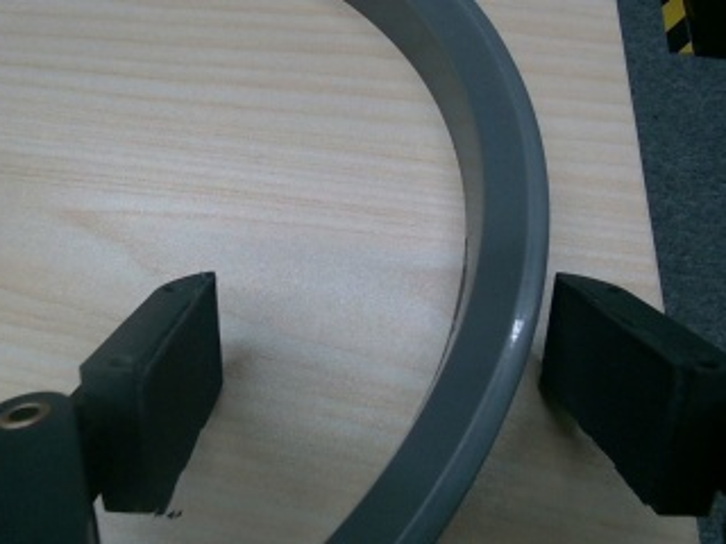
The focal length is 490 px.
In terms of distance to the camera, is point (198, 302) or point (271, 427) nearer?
point (198, 302)

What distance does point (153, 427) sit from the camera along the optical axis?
6.2cm

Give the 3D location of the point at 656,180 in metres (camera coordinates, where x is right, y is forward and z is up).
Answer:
(0.543, 0.933, 0.170)

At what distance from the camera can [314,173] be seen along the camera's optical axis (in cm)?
12.9

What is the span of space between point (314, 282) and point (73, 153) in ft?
0.255

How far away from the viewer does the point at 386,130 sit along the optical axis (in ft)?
0.449

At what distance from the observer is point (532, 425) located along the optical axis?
0.102 meters

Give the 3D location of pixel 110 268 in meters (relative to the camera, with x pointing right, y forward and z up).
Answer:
(-0.061, 0.115, 0.001)

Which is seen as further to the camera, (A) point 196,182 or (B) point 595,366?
(A) point 196,182

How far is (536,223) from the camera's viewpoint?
0.321 feet

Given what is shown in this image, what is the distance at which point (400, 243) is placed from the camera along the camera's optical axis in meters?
0.120

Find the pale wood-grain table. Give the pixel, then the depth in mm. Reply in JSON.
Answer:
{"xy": [87, 146], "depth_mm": 131}

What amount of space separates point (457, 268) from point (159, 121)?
92 millimetres

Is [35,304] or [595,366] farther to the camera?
[35,304]

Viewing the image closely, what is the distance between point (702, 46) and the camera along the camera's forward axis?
1093 mm

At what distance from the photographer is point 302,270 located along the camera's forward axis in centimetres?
11.6

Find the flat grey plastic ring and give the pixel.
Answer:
[507,282]

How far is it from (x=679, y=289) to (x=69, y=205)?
3.057 feet

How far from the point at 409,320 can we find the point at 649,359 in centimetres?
5.2
